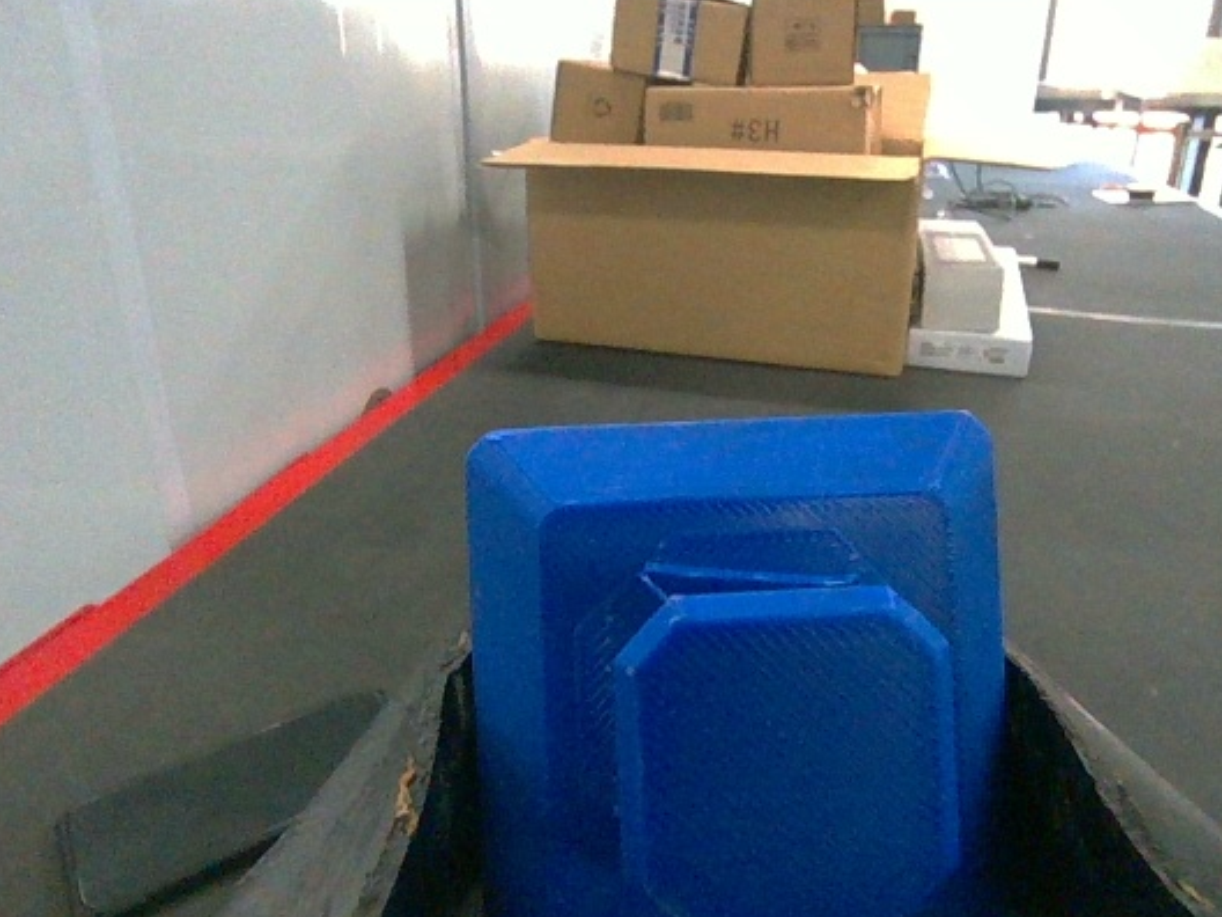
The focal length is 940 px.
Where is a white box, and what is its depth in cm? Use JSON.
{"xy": [994, 355], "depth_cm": 111.2}
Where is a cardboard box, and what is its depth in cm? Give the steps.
Pixel: (679, 33)
Edge pixels: (615, 28), (744, 42)
Apparent span = √((744 - 615)² + (42 - 28)²) = 130 px
Actual span ≈ 15.4 cm
Distance = focal length × actual span / apparent span = 940 × 15.4 / 130 = 111.4 cm
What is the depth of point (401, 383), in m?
1.094
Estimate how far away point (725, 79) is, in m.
1.106
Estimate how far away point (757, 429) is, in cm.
8.7
